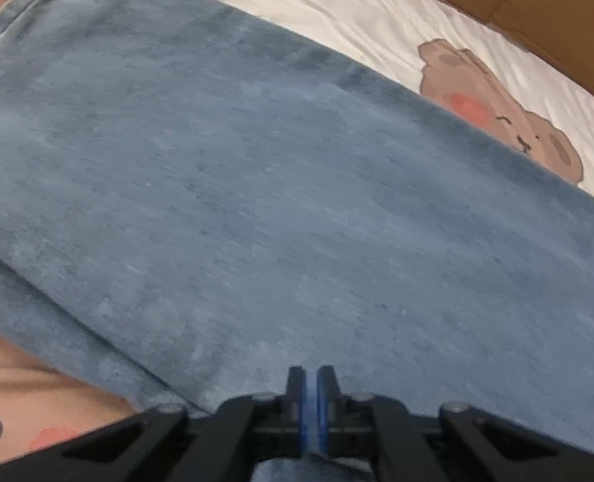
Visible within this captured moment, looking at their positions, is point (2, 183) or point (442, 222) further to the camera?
point (442, 222)

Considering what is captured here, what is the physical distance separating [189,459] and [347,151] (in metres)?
0.227

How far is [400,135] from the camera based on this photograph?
0.285 meters

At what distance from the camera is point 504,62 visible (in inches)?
17.06

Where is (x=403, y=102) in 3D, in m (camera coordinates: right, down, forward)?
(0.076, -0.101, 0.291)

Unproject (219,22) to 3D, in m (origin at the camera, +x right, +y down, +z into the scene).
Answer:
(-0.056, -0.154, 0.269)

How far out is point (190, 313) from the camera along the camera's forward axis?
0.639 feet

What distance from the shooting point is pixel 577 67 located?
46.4 centimetres

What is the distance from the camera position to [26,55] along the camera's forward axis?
0.210 meters

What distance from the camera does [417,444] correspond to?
72 millimetres

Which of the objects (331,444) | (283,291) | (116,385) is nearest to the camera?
(331,444)

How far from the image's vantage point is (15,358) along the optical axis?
0.176m

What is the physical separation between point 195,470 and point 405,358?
169 millimetres

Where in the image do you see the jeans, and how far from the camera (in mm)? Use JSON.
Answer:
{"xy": [253, 214], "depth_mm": 229}

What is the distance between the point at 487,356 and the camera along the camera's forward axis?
224 mm

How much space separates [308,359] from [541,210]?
0.225 m

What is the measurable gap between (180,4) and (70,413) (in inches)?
10.39

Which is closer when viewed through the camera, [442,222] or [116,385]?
[116,385]
